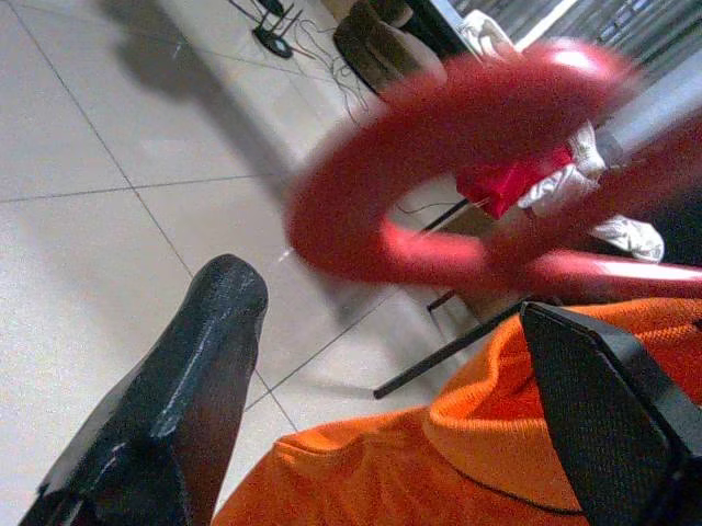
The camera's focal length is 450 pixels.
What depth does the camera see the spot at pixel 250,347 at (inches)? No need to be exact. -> 4
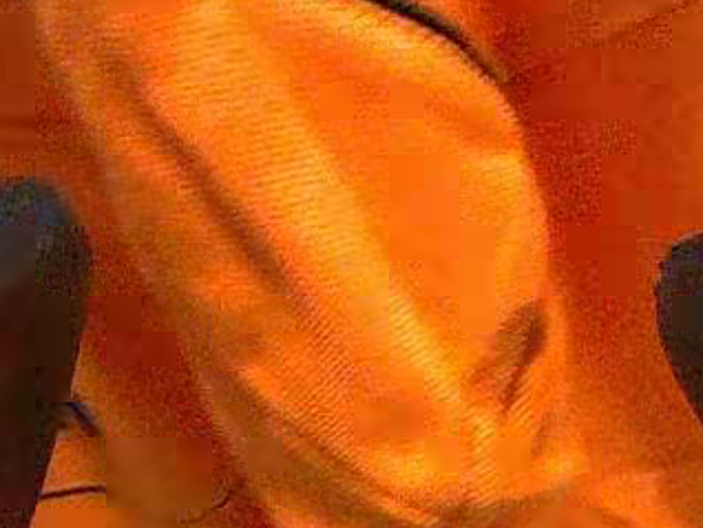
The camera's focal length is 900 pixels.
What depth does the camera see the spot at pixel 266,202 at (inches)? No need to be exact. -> 4
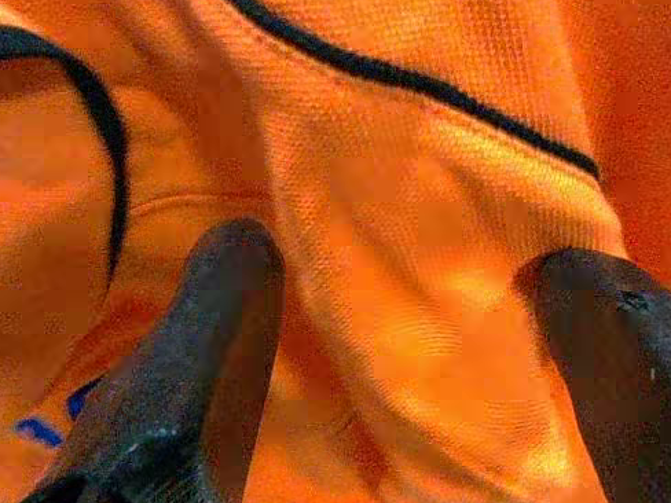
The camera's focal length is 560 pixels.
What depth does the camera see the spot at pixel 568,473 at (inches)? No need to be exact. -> 5
